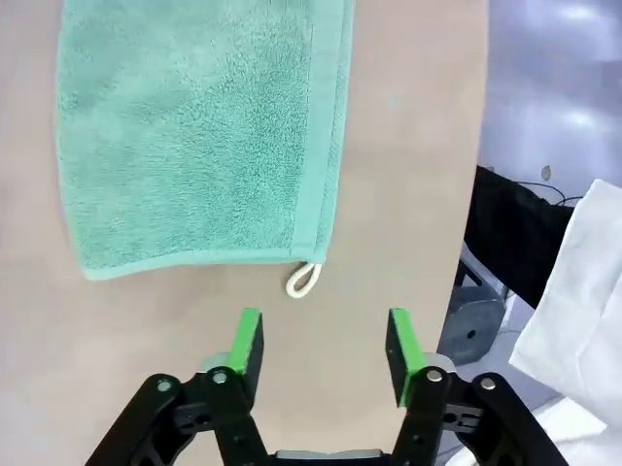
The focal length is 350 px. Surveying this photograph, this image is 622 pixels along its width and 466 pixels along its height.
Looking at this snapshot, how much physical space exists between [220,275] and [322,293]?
7.8cm

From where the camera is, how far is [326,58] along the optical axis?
0.658 ft

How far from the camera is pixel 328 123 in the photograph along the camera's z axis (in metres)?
0.217

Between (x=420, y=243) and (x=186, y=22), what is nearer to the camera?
(x=186, y=22)

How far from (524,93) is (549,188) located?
20.83 inches

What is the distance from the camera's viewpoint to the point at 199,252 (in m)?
0.225

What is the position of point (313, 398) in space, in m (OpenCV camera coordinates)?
(0.001, 0.148, 0.306)

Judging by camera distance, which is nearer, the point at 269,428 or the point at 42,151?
the point at 42,151

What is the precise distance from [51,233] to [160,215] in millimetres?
81

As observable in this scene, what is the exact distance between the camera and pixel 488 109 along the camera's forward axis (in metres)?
1.246

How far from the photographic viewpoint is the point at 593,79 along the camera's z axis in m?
1.360

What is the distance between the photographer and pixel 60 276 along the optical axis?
202 mm

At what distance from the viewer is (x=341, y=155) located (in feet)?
0.750

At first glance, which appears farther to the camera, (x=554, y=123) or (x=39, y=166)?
(x=554, y=123)

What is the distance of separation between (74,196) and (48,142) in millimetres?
40

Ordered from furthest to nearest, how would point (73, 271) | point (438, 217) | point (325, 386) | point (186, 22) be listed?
point (325, 386), point (438, 217), point (73, 271), point (186, 22)

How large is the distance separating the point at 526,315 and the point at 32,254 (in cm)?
220.0

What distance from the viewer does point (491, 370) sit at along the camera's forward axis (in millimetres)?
1887

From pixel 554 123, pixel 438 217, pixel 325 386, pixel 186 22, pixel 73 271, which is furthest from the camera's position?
pixel 554 123

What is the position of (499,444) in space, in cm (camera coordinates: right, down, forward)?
(5.4, 5.9, 7.9)

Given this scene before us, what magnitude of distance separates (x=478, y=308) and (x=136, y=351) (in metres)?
1.014

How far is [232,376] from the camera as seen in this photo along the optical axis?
101 millimetres

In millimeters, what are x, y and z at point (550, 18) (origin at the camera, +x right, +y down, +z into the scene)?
(1153, -1071, 1165)
